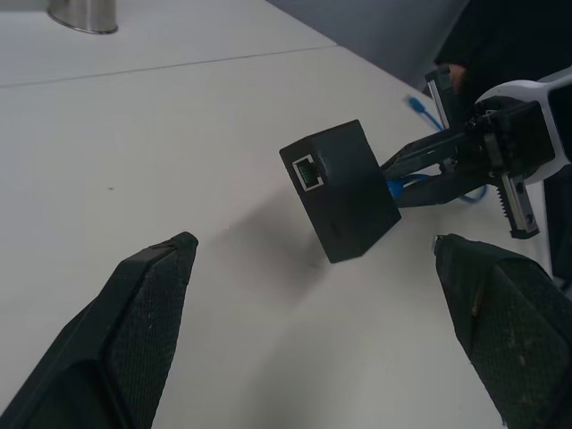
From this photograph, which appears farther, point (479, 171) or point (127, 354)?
point (479, 171)

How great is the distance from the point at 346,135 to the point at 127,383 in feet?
0.44

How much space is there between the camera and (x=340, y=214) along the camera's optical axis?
0.515 ft

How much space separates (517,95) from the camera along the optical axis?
185mm

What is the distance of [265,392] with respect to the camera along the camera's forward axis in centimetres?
15.0

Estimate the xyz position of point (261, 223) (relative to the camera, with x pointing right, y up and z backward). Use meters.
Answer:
(-0.016, -0.005, -0.224)

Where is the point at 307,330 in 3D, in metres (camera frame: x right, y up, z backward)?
(0.011, -0.059, -0.180)

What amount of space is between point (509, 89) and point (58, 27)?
368 millimetres

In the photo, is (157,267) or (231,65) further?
(231,65)

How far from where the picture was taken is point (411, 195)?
0.20 meters

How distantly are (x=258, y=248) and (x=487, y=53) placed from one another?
0.90m

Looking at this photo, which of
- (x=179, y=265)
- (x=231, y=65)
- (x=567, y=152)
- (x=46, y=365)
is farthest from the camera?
(x=231, y=65)

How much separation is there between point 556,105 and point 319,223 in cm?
13.4

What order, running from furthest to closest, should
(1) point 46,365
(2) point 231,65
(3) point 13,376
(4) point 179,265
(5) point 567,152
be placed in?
(2) point 231,65 > (5) point 567,152 > (3) point 13,376 > (4) point 179,265 > (1) point 46,365

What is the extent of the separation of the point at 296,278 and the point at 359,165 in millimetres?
76

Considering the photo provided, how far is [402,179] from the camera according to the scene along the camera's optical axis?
0.21m

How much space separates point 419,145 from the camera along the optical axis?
19.9cm

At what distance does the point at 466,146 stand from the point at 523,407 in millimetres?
163

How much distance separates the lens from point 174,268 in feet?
0.28

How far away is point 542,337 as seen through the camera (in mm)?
60

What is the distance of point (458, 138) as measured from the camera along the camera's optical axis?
0.642 ft

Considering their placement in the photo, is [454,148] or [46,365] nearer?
[46,365]

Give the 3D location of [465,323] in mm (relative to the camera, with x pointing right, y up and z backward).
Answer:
(43, -26, -84)
